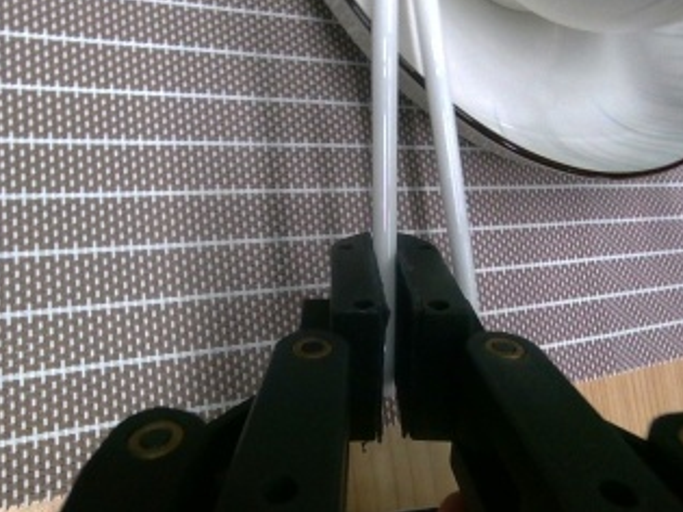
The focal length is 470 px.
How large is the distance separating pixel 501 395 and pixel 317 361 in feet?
0.080

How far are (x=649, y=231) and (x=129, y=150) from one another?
6.90 inches

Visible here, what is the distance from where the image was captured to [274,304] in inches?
4.63

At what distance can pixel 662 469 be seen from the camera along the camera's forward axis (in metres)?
0.054

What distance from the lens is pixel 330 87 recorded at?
0.437 feet

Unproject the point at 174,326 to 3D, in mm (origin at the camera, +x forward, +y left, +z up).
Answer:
(108, 39, -16)

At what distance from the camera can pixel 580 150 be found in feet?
0.451

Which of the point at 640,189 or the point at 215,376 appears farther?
the point at 640,189

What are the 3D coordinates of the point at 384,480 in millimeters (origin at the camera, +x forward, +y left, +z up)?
(122, -11, -58)

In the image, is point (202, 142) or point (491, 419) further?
point (202, 142)

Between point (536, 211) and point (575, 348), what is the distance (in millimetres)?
45

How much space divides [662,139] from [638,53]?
0.044 metres

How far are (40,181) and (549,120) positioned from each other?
5.60 inches

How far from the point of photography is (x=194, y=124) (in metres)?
0.117

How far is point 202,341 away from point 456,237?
2.45 inches

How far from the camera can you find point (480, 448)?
0.068m

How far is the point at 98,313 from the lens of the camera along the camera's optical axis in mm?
103

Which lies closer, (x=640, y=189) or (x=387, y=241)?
(x=387, y=241)

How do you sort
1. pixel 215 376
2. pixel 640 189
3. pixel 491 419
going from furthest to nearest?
pixel 640 189, pixel 215 376, pixel 491 419

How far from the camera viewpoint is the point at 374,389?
75mm

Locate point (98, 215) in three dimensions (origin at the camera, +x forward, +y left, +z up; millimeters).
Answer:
(106, 55, 9)

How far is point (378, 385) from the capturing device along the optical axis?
0.247 feet

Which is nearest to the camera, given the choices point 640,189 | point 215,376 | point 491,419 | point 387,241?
point 491,419
